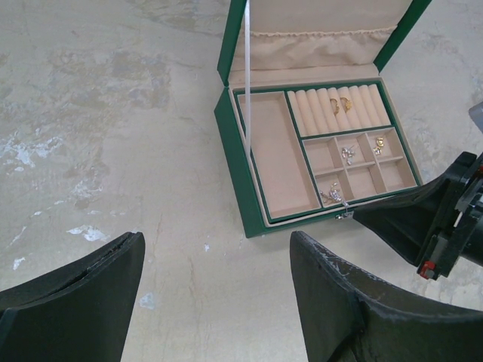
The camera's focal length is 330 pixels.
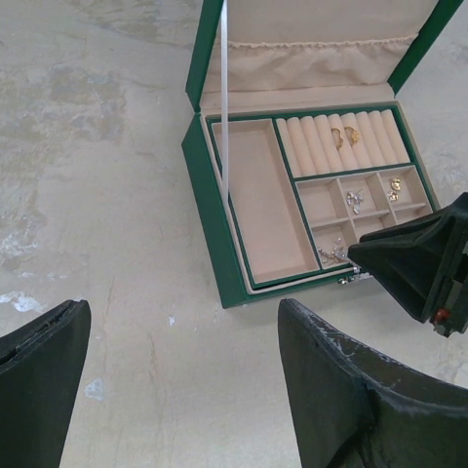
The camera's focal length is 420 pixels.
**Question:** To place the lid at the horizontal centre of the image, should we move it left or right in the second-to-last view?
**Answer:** left

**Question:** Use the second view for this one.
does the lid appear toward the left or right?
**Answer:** right

